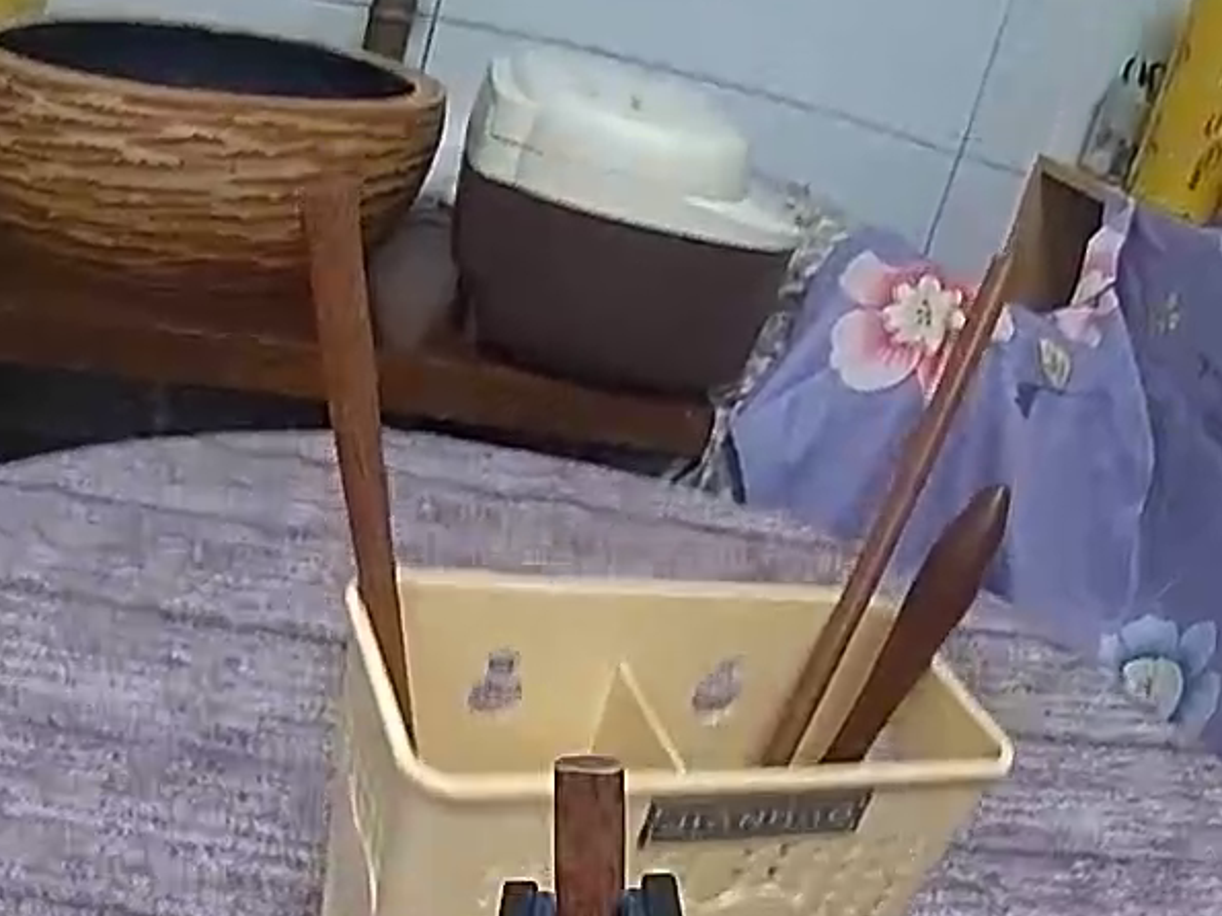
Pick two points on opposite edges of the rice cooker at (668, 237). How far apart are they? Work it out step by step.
Physical span ≈ 22.6 cm
Edge pixels: (459, 191), (789, 264)
Span in pixels = sqrt((789 - 459)^2 + (264 - 191)^2) = 338 px
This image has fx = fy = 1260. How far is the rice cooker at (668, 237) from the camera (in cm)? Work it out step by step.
Distance from the camera = focal length * physical span / span in pixels = 1260 * 22.6 / 338 = 84.2 cm
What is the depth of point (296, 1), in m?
1.083
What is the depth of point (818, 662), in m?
0.322
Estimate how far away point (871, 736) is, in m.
0.312
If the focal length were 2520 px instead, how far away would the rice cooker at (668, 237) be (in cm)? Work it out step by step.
Distance from the camera = focal length * physical span / span in pixels = 2520 * 22.6 / 338 = 168.5 cm
